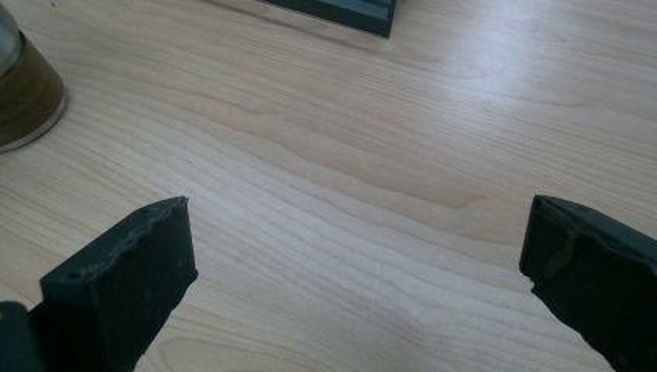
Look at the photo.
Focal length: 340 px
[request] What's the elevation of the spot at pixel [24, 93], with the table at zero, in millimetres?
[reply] About 26 mm.
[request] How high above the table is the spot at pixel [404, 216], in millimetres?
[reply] About 0 mm.
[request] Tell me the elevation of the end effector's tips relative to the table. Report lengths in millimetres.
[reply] About 56 mm.
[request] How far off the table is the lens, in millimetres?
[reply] About 157 mm.
